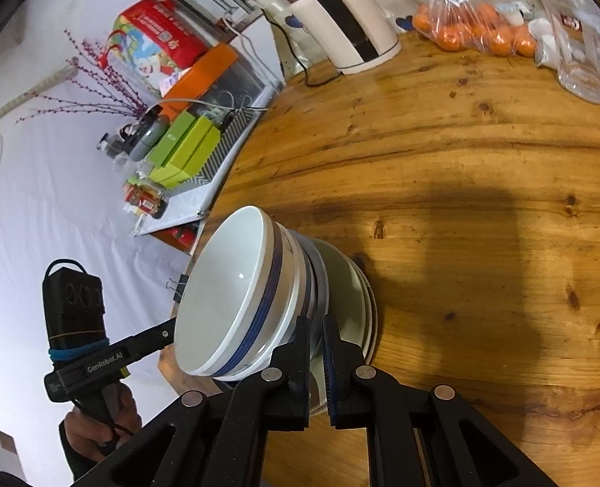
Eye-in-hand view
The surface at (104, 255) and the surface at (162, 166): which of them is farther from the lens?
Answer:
surface at (104, 255)
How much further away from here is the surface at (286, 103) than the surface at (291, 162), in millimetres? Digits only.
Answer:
143
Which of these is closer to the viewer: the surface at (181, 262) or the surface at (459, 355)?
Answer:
surface at (459, 355)
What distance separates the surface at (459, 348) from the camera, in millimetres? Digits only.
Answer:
130
